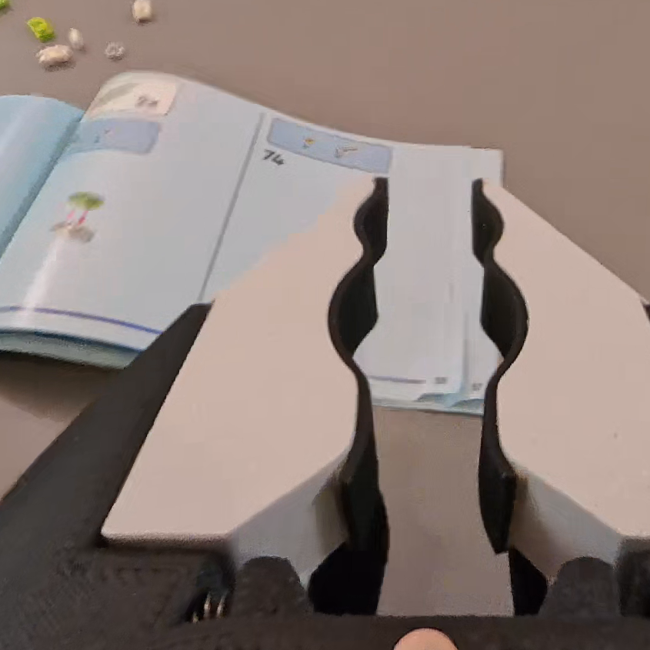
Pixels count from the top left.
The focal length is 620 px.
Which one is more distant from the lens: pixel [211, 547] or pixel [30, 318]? Pixel [30, 318].
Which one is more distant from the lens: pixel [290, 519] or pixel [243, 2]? Pixel [243, 2].
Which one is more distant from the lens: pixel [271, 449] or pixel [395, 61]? Pixel [395, 61].
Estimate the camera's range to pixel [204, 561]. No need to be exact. 3 inches.
